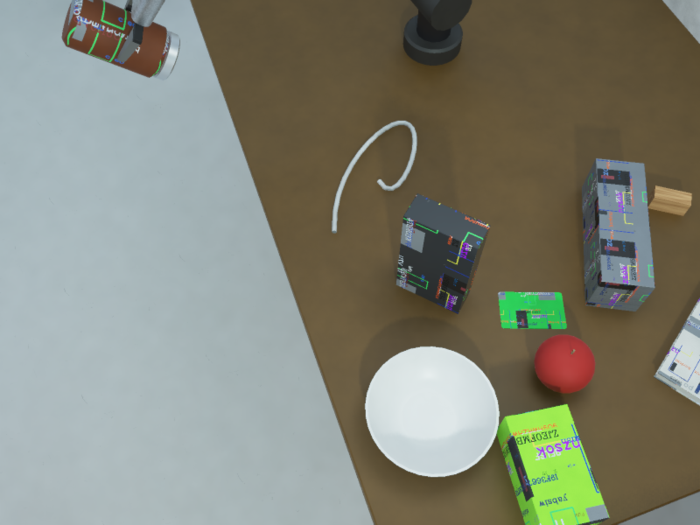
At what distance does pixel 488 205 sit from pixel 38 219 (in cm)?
136.5

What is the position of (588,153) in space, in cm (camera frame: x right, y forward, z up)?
(36.5, 104.6, 16.7)

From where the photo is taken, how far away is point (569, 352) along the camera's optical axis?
814mm

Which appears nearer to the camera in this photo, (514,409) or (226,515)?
(514,409)

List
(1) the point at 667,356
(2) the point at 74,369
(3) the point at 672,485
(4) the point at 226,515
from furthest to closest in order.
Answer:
(2) the point at 74,369, (4) the point at 226,515, (1) the point at 667,356, (3) the point at 672,485

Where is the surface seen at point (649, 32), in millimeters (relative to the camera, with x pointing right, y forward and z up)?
(516, 1174, 395)

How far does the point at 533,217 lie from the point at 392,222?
20.4cm

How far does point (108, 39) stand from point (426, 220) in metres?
0.443

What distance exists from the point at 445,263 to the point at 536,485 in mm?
269

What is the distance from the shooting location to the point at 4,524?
4.837 ft

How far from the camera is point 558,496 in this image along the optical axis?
73.8cm

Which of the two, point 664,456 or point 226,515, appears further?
point 226,515

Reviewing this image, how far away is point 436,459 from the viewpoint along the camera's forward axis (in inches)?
31.78

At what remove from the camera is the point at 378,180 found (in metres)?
1.016

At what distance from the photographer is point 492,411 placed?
0.812 m

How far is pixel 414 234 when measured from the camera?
0.807 metres

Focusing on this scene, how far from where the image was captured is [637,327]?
0.902 metres

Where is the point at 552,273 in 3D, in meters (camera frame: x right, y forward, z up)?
(0.280, 0.943, -0.015)

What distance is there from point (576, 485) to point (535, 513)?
2.17 inches

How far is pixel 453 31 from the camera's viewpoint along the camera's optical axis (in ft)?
3.706

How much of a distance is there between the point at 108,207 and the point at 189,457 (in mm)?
745

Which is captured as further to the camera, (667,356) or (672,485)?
(667,356)

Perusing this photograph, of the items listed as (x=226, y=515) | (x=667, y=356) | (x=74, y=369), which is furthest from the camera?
(x=74, y=369)
